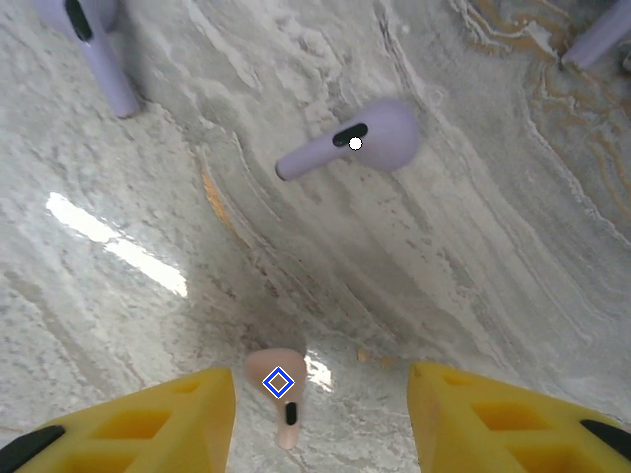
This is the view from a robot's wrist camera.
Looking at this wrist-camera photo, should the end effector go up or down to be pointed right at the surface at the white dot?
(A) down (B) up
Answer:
(B) up
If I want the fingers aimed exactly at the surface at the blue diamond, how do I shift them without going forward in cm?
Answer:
1.1 centimeters to the left; 0.8 centimeters down.
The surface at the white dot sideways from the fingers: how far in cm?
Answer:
0.7 centimeters to the right.
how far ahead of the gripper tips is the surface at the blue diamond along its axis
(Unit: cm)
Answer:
0.8 centimeters.
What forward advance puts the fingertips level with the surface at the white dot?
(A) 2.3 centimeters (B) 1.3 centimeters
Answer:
(B) 1.3 centimeters
